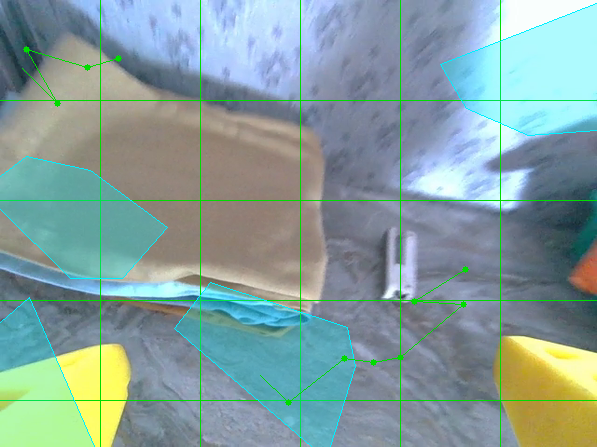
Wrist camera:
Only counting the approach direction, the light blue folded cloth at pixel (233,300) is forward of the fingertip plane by 21.9cm.
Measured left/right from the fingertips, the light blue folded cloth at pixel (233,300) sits 7.1cm left.
